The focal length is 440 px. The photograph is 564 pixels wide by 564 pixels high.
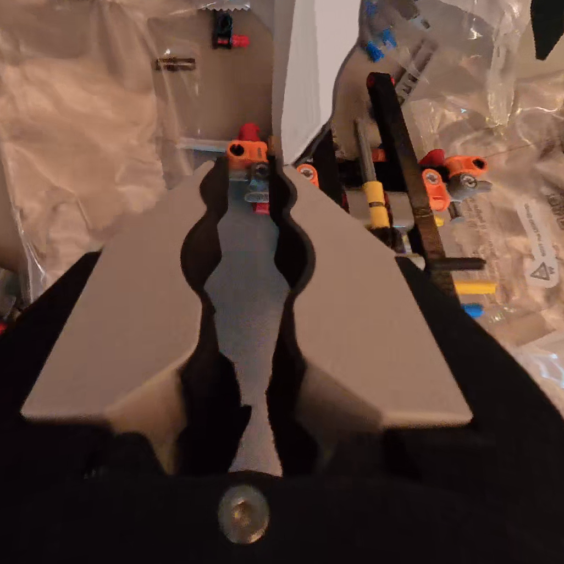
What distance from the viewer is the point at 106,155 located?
0.161 metres

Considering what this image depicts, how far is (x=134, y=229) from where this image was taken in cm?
9.7

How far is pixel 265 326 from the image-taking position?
0.177 m

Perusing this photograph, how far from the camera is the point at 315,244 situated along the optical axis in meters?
0.097

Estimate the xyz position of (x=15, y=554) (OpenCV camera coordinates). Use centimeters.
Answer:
(-2.8, 2.7, 4.9)

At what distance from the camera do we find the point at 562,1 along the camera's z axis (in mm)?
169

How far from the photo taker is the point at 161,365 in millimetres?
71

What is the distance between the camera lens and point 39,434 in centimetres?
6.3

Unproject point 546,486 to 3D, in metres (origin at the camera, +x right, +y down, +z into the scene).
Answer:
(0.032, 0.024, 0.064)

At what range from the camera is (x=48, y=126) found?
15.6cm

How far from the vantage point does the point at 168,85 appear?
0.169 m
